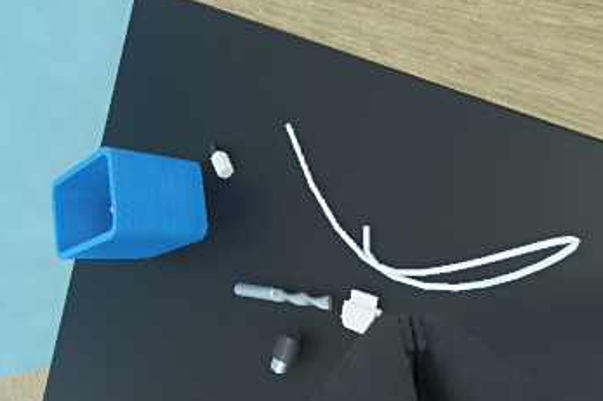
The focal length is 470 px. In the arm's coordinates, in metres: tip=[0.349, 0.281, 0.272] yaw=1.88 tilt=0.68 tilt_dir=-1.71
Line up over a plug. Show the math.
Plug: at (360, 311)
Where the gripper would land if lowered straight down: (578, 293)
Gap right in the image ≈ -0.141 m
Gap up in the image ≈ -0.019 m
Image right, in the arm's axes = (cos(yaw), sin(yaw)) = (cos(1.88), sin(1.88)) = (-0.304, 0.953)
Image up, in the arm's axes = (-sin(yaw), cos(yaw)) = (-0.953, -0.304)
Move = gap right × image right + gap up × image up = -0.141 × (-0.304, 0.953) + (-0.019) × (-0.953, -0.304) = (0.061, -0.129) m
Target = tip + move = (0.349, 0.281) + (0.061, -0.129) = (0.410, 0.152) m
Distance to move = √(0.061² + (-0.129)²) = 0.143 m
Lined up already (within 0.02 m)? 0.143 ≥ 0.02, so no
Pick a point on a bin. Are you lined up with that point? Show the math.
Bin: at (141, 205)
Where the gripper would land if lowered straight down: (578, 293)
Gap right in the image ≈ -0.338 m
Gap up in the image ≈ 0.066 m
Image right, in the arm's axes = (cos(yaw), sin(yaw)) = (cos(1.88), sin(1.88)) = (-0.304, 0.953)
Image up, in the arm's axes = (-sin(yaw), cos(yaw)) = (-0.953, -0.304)
Move = gap right × image right + gap up × image up = -0.338 × (-0.304, 0.953) + 0.066 × (-0.953, -0.304) = (0.040, -0.342) m
Target = tip + move = (0.349, 0.281) + (0.040, -0.342) = (0.389, -0.061) m
Distance to move = √(0.040² + (-0.342)²) = 0.344 m
Lined up (within 0.02 m)? 0.344 ≥ 0.02, so no
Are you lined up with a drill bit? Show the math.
Drill bit: at (282, 295)
Where the gripper would land if lowered straight down: (578, 293)
Gap right in the image ≈ -0.222 m
Gap up in the image ≈ -0.012 m
Image right, in the arm's axes = (cos(yaw), sin(yaw)) = (cos(1.88), sin(1.88)) = (-0.304, 0.953)
Image up, in the arm's axes = (-sin(yaw), cos(yaw)) = (-0.953, -0.304)
Move = gap right × image right + gap up × image up = -0.222 × (-0.304, 0.953) + (-0.012) × (-0.953, -0.304) = (0.079, -0.208) m
Target = tip + move = (0.349, 0.281) + (0.079, -0.208) = (0.428, 0.073) m
Distance to move = √(0.079² + (-0.208)²) = 0.222 m
Lined up (within 0.02 m)? 0.222 ≥ 0.02, so no
